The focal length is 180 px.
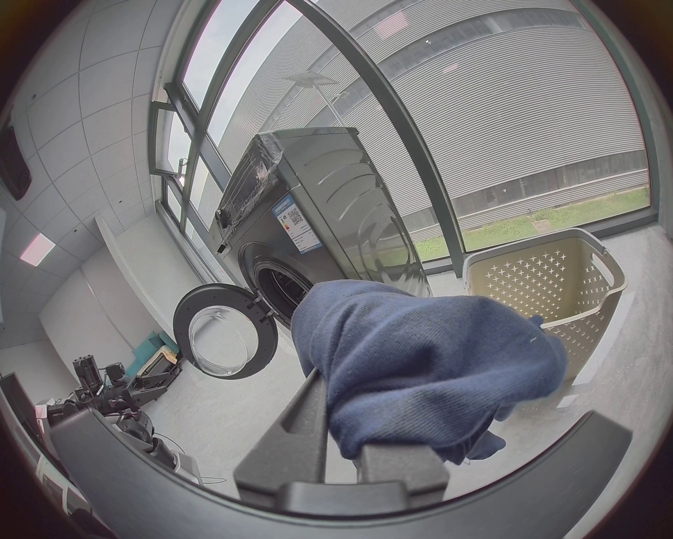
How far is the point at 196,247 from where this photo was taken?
10.519ft

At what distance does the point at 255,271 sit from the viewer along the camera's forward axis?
1.848ft

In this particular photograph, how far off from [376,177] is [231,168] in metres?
1.579

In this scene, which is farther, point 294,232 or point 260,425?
point 260,425

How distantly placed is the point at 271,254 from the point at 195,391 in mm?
1917

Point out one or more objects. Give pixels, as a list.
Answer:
- cloth (428, 358)

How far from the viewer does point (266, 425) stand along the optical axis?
0.693 m

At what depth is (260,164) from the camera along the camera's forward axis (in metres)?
0.272

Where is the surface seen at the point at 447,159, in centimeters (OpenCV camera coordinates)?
(52.5, -52.1, 69.7)

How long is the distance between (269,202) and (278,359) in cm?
112.5

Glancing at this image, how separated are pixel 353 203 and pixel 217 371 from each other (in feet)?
2.626

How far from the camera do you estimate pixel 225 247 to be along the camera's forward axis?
0.581 m

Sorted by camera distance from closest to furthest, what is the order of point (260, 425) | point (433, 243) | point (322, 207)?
point (322, 207) < point (260, 425) < point (433, 243)

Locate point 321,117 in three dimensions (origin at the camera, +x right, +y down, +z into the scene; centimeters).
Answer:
(-8.4, -83.6, 81.7)

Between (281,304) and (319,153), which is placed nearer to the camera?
(319,153)

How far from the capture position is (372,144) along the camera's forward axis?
2.600 feet

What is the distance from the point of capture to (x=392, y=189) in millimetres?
892

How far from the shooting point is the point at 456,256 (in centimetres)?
80.9
